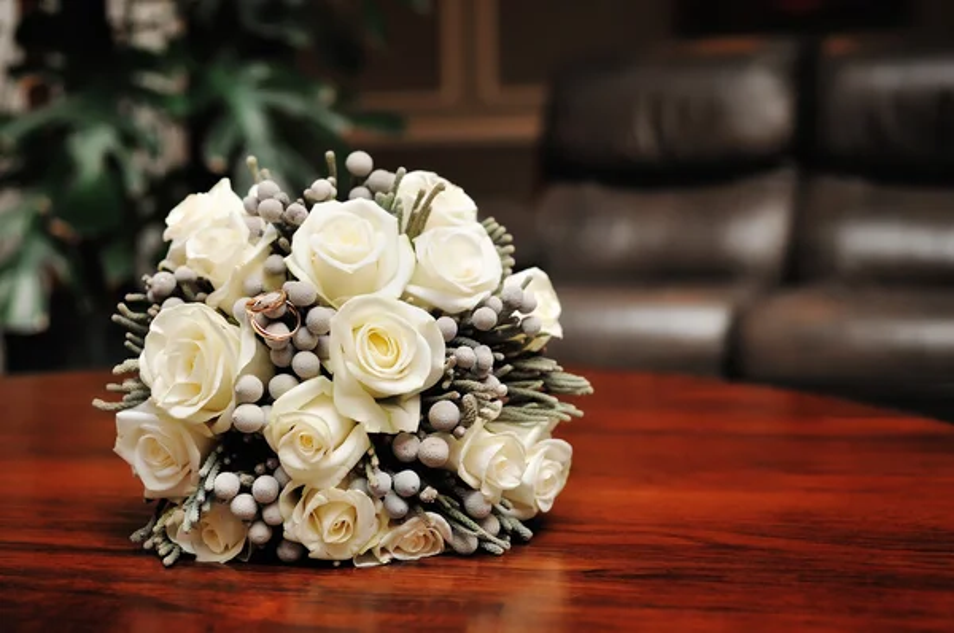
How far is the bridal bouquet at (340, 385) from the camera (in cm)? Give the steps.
Edges: (108, 385), (590, 385)
Physical span ≈ 27.2 cm
Span in pixels = 590 − 108 = 482 px
Focal length ≈ 1140 px
Depth = focal length × physical span / span in pixels = 1140 × 27.2 / 482 = 64.3 cm
